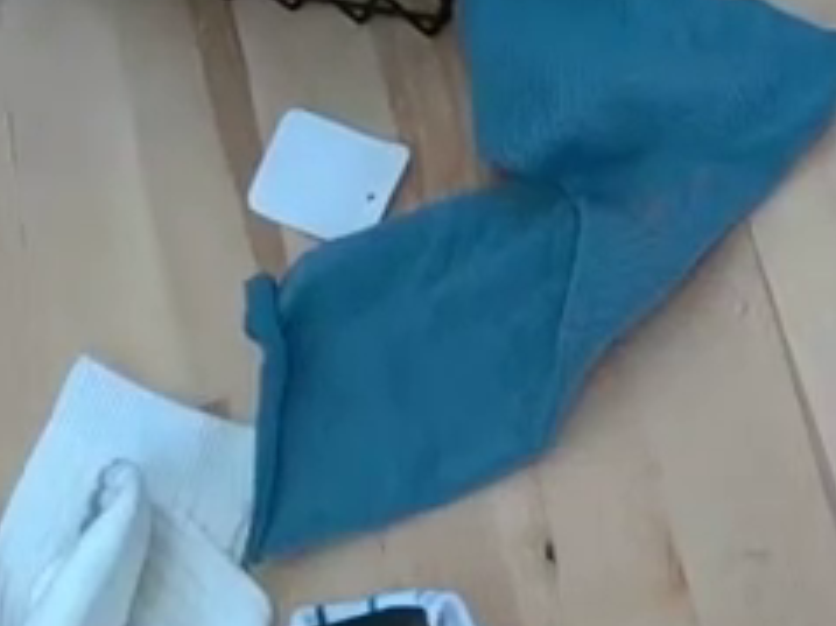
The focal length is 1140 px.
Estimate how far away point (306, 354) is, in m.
0.327
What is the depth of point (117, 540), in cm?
29.3
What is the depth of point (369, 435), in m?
0.322
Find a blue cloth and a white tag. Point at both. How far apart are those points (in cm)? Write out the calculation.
Blue cloth: pixel (526, 253), depth: about 31.8 cm
White tag: pixel (330, 169), depth: about 34.8 cm
Gap in the image plane: about 6.8 cm
Depth gap = 34.8 - 31.8 = 3.0 cm
Distance = sqrt(gap in the image plane^2 + depth gap^2) = sqrt(6.8^2 + 3.0^2) = 7.4 cm
